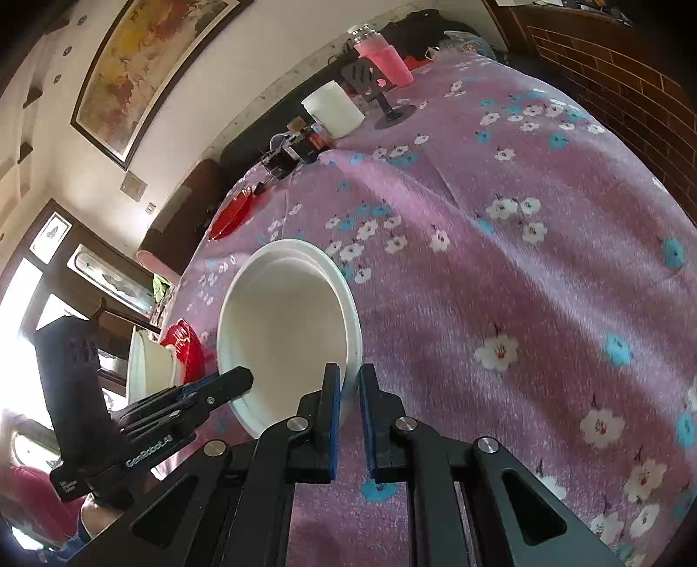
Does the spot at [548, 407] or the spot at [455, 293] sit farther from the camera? the spot at [455, 293]
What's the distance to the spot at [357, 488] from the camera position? 13.8 centimetres
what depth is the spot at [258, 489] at 5.2 centimetres
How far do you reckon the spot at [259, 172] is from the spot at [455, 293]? 75.1 centimetres
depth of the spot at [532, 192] 16.5 centimetres
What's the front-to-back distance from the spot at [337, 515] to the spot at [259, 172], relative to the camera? 58.9 centimetres
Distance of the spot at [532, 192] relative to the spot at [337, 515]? 27.9 centimetres
